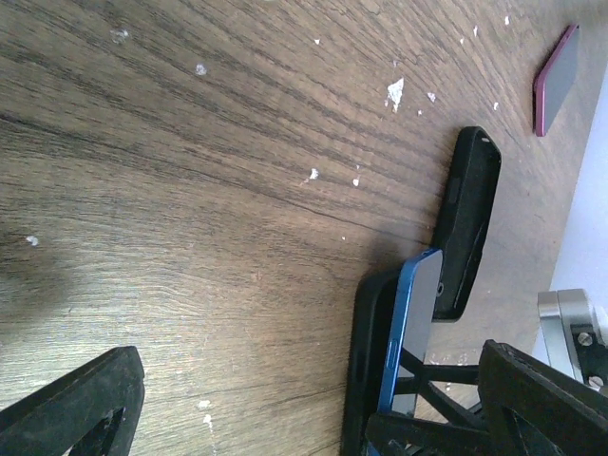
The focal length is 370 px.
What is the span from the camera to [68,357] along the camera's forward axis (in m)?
0.112

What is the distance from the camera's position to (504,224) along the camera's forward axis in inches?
15.80

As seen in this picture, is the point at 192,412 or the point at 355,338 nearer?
the point at 192,412

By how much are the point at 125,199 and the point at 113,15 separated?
52 mm

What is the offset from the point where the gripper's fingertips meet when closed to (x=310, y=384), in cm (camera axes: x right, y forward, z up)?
(0.1, 10.8, -4.9)

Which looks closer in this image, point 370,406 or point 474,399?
point 370,406

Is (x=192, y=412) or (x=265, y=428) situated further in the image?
(x=265, y=428)

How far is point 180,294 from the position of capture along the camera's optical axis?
13.5cm

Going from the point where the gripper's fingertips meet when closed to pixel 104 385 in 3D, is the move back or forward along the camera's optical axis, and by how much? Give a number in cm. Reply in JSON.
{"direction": "back", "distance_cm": 1.7}

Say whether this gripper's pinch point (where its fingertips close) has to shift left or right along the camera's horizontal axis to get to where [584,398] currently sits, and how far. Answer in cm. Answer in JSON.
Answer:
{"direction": "right", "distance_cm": 4.7}

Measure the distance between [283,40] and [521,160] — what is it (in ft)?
1.144

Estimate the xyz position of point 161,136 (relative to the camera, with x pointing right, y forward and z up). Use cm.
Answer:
(-4.7, 12.0, 3.1)

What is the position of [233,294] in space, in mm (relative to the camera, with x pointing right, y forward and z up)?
(-31, 153, -26)

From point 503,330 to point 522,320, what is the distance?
95 mm

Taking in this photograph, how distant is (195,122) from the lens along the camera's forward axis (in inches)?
5.00

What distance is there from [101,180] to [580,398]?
12.5 centimetres

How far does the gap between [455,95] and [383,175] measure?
0.100 metres

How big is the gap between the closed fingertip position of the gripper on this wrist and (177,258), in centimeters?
6.5

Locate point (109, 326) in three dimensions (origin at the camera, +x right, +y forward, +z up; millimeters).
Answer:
(-64, 119, -31)

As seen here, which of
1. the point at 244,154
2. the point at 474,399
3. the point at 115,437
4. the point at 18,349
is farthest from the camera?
the point at 474,399

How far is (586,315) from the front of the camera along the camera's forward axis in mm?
170

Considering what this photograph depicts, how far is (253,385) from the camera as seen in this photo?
171 millimetres

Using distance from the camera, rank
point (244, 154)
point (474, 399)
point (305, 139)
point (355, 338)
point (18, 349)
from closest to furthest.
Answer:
point (18, 349) → point (244, 154) → point (305, 139) → point (355, 338) → point (474, 399)

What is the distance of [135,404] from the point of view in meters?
0.091

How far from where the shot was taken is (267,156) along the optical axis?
5.99 inches

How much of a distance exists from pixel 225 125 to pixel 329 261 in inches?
3.55

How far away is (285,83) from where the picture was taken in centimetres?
15.1
